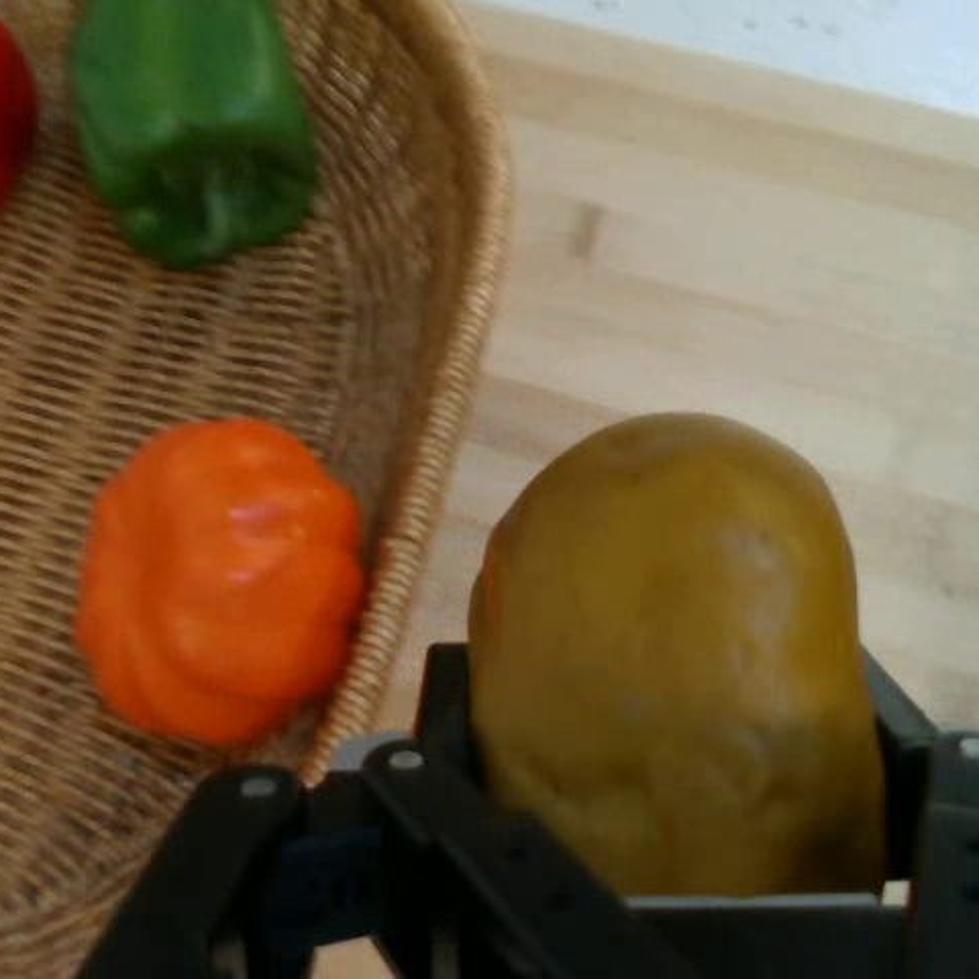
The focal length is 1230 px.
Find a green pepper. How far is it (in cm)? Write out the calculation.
Pixel: (190, 121)
Edge pixels: (78, 141), (311, 117)
Size in the image = √((311 - 78)² + (141 - 117)²) = 234 px
Physical size ≈ 6.5 cm
Depth = focal length · physical size / size in the image = 1230 · 6.5 / 234 = 34.2 cm
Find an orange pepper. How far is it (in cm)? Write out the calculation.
Pixel: (225, 580)
Edge pixels: (187, 739), (259, 421)
Size in the image = √((259 - 187)² + (739 - 421)²) = 326 px
Physical size ≈ 8.0 cm
Depth = focal length · physical size / size in the image = 1230 · 8.0 / 326 = 30.2 cm
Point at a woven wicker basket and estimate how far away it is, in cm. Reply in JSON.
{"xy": [433, 410], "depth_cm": 30.2}
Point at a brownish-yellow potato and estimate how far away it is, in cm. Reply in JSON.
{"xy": [680, 653], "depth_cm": 14.1}
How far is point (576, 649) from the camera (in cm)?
14.6
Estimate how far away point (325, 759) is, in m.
0.28
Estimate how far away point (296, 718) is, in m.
0.32
